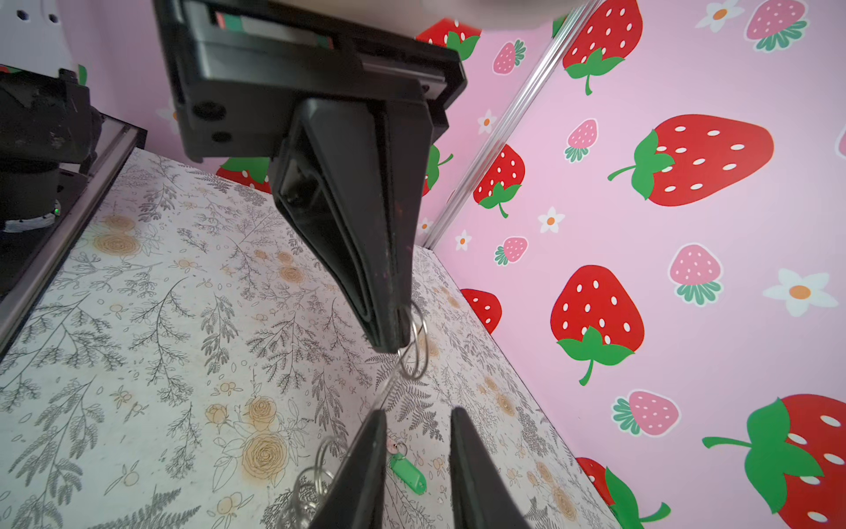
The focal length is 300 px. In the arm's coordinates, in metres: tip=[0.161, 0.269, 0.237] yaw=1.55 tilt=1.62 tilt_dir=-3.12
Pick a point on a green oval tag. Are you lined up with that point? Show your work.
Green oval tag: pixel (408, 472)
Going straight down, the gripper lands: below the picture
Gap right in the picture ≈ 0.136 m
Gap up in the picture ≈ 0.152 m
Picture right, in the arm's axes = (cos(yaw), sin(yaw)) = (cos(1.55), sin(1.55)) = (0.021, 1.000)
Picture up, in the arm's axes = (-sin(yaw), cos(yaw)) = (-1.000, 0.021)
Move = gap right × picture right + gap up × picture up = 0.136 × (0.021, 1.000) + 0.152 × (-1.000, 0.021) = (-0.149, 0.139) m
New position = tip + move = (0.161, 0.269) + (-0.149, 0.139) = (0.012, 0.408) m
Length of the move = √((-0.149)² + 0.139²) = 0.204 m
Lined up (within 0.02 m)? 0.204 ≥ 0.02, so no
